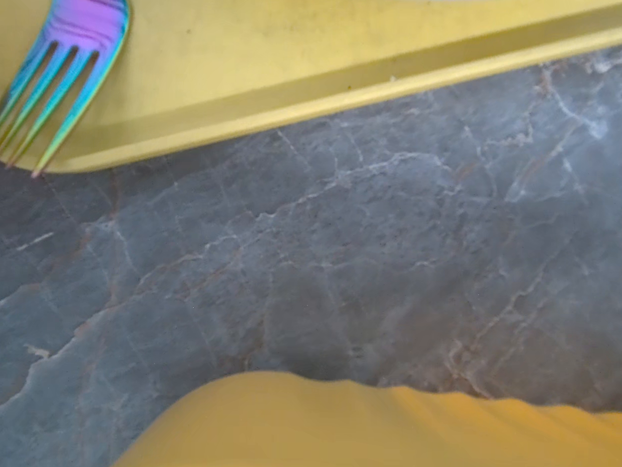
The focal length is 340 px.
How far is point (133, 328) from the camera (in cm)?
10.1
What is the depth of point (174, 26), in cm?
10.0
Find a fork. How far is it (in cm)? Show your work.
Position in the image: (81, 35)
Endpoints: (38, 34), (109, 71)
Size in pixels = √((109 - 38)² + (71 - 34)²) = 80 px
Actual size ≈ 2.2 cm
Depth = focal length · actual size / size in pixels = 340 · 2.2 / 80 = 9.4 cm
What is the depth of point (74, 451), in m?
0.099
